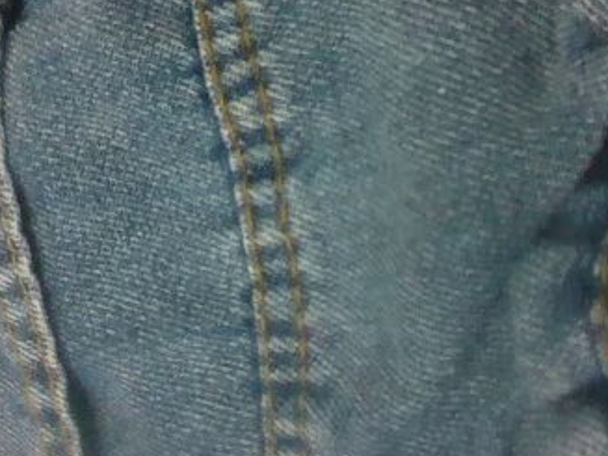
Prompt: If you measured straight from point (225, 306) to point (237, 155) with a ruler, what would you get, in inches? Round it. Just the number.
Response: 1

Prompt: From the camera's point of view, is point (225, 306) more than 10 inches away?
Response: No.

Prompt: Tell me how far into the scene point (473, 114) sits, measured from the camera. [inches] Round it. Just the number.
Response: 6

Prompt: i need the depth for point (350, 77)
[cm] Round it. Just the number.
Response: 15

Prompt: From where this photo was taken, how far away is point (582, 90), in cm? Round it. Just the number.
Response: 14

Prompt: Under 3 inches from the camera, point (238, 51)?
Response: No.

